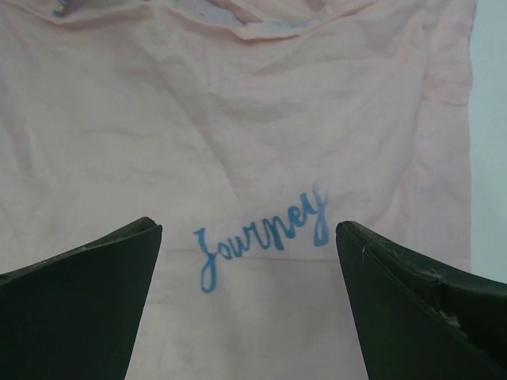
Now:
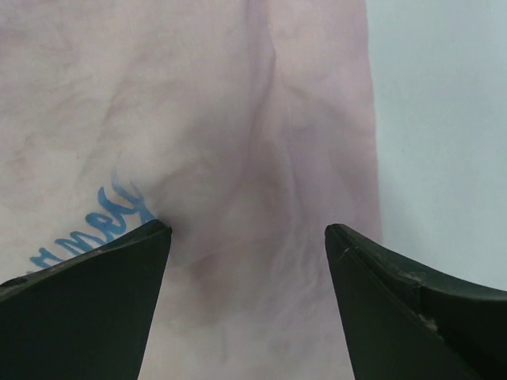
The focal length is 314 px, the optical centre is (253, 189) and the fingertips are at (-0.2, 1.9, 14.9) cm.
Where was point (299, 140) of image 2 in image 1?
[423, 194]
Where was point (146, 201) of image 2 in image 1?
[326, 207]
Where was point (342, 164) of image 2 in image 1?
[448, 217]
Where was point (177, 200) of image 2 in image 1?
[346, 211]
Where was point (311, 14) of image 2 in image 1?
[439, 130]
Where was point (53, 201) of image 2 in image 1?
[272, 196]
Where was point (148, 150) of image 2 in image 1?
[340, 177]
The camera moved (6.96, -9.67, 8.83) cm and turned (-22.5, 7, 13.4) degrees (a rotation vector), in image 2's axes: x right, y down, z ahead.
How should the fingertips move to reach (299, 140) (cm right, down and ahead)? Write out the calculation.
In image 1: (423, 194)
Lens distortion: small
With the camera's turn undone = (423, 194) rotated by (22.5, -7, -13.4) degrees = (372, 31)
Shift in y = 31 - 140 = -109 px
Pixels from centre = 31 - 189 = -158 px
Depth = (focal length * move down - pixels from centre * move ahead) / shift = (314 * (-9.67) - (-158) * 8.83) / (-109) = (-3036.38 - (-1395.14)) / (-109) = -1641.24 / (-109) = 15.1 cm
Right of the camera = (x - centre x) * depth / focal length = (299 - 253) * 15.1 / 314 = 2.2 cm
Down from the camera = (y - centre y) * depth / focal length = (140 - 189) * 15.1 / 314 = -2.4 cm
Offset = (right, down, depth) - fingertips = (2.2, -2.4, 15.1) - (-0.2, 1.9, 14.9) = (2.4, -4.3, 0.2) cm
Would closing now pinch that exact spot? no
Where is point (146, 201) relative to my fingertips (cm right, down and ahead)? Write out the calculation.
In image 1: (326, 207)
Lens distortion: small
With the camera's turn undone = (326, 207) rotated by (22.5, -7, -13.4) degrees = (277, 67)
Shift in y = 67 - 201 = -134 px
Pixels from centre = 67 - 189 = -122 px
Depth = (focal length * move down - pixels from centre * move ahead) / shift = (314 * (-9.67) - (-122) * 8.83) / (-134) = (-3036.38 - (-1077.26)) / (-134) = -1959.12 / (-134) = 14.6 cm
Right of the camera = (x - centre x) * depth / focal length = (146 - 253) * 14.6 / 314 = -5.0 cm
Down from the camera = (y - centre y) * depth / focal length = (201 - 189) * 14.6 / 314 = 0.6 cm
Offset = (right, down, depth) - fingertips = (-5.0, 0.6, 14.6) - (-0.2, 1.9, 14.9) = (-4.8, -1.3, -0.3) cm
Would closing now pinch that exact spot? maybe
